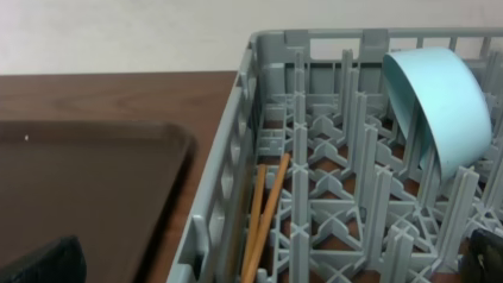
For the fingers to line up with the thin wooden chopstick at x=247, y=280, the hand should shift 13mm to the left.
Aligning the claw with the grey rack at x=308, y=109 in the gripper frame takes 49mm to the right and 108mm down.
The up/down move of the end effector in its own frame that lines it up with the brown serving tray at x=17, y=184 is 144mm down.
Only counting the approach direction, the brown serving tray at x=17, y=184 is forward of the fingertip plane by 253mm.
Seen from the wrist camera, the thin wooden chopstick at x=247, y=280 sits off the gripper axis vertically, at 130mm down.
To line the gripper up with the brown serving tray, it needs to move 253mm to the left.
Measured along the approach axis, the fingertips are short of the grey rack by 366mm.
